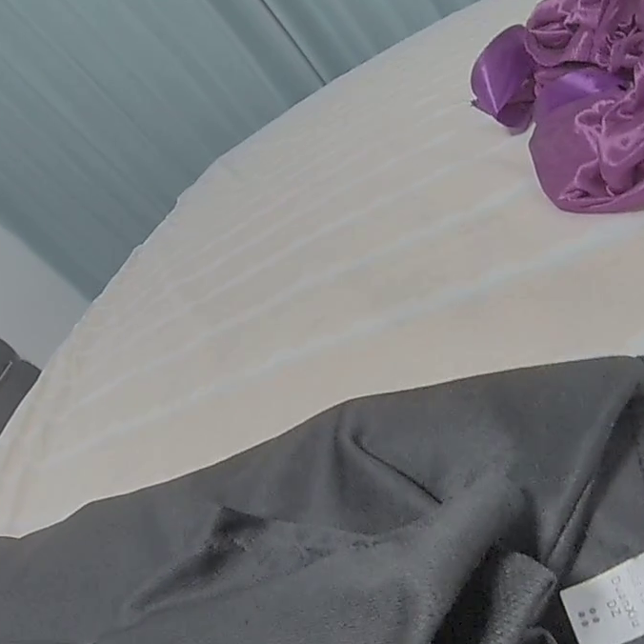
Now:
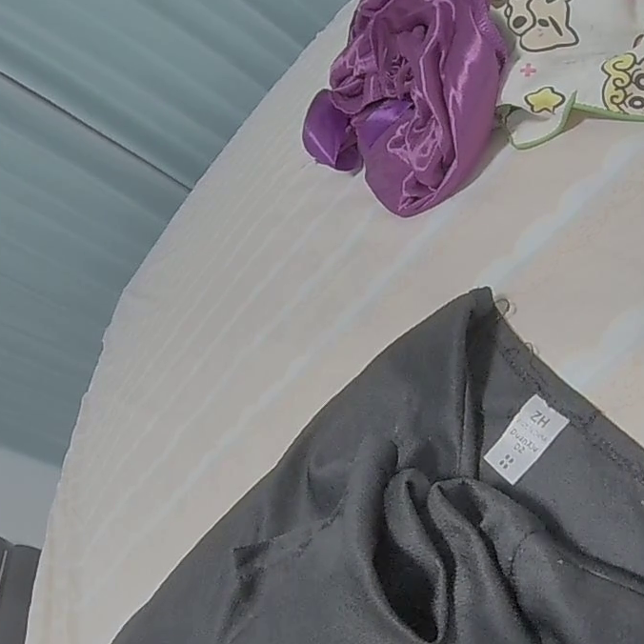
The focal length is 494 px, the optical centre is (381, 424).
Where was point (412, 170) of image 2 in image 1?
[598, 159]
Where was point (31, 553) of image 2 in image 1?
[30, 376]
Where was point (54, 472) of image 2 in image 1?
[80, 311]
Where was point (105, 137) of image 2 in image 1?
[261, 1]
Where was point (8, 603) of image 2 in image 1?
out of view
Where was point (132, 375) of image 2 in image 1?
[189, 249]
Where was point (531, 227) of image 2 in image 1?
out of view
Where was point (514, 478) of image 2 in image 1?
out of view
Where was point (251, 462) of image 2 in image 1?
[263, 415]
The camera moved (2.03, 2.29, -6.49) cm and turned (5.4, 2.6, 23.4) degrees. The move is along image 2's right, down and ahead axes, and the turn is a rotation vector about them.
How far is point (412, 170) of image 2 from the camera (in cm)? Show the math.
In image 1: (598, 159)
Lens distortion: too large to triangulate
Depth: about 28.7 cm
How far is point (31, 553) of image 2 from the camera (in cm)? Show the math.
In image 1: (30, 376)
Lens distortion: too large to triangulate
Depth: about 192.8 cm
